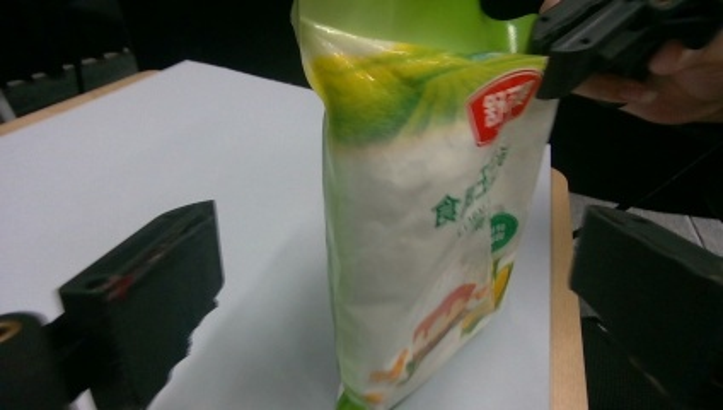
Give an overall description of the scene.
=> A green and white plastic package with a red label stands on a white tabletop with a wood-coloured edge. A hand and a black gripper-like device are at its top right, while two dark gripper jaws frame the view from the left and right.
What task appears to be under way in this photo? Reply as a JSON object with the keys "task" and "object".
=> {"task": "holding or gripping an item upright by its top", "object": "plastic package"}
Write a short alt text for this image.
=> Gripper jaws around a packaged product on a table
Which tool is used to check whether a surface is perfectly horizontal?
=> A spirit level
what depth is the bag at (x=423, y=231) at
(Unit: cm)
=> 12.3
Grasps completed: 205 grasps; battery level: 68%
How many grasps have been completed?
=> 205 grasps
